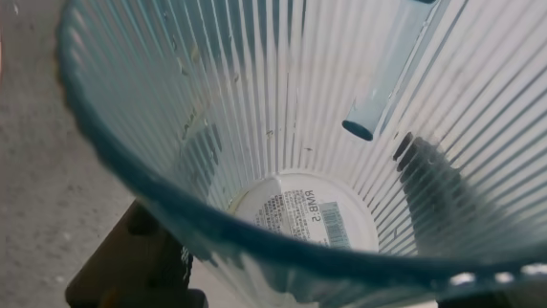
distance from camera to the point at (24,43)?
18.6 centimetres
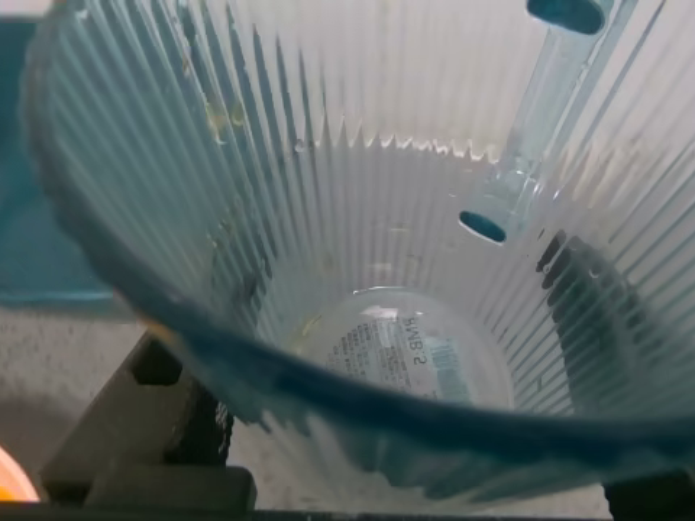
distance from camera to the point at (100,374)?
27.3 centimetres
